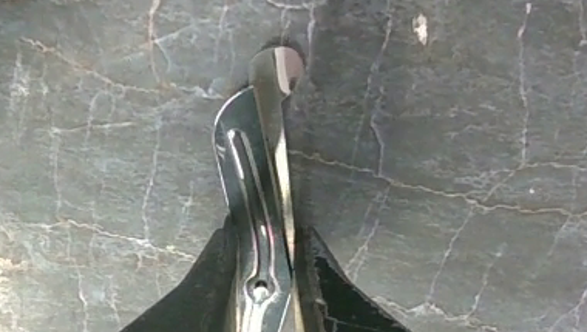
How far is it from the spot at x=553, y=213 over to the spot at x=467, y=14 (cm)? No need to be exact. Format: JSON
Answer:
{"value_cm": 5}
Range to the spot at x=530, y=218 (cm)? No need to be exact. Format: JSON
Answer:
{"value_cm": 15}
How far is the spot at x=467, y=14 from me, looking through this camera (cm)? No need to be exact. Format: JSON
Answer:
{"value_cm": 13}
Estimate the distance from the camera to the spot at x=314, y=99. I need it in cm. No need to be exact. Format: JSON
Answer:
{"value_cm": 14}
What's the depth to the spot at x=291, y=218 (cm)? No need to be exact. Format: JSON
Answer:
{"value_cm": 15}
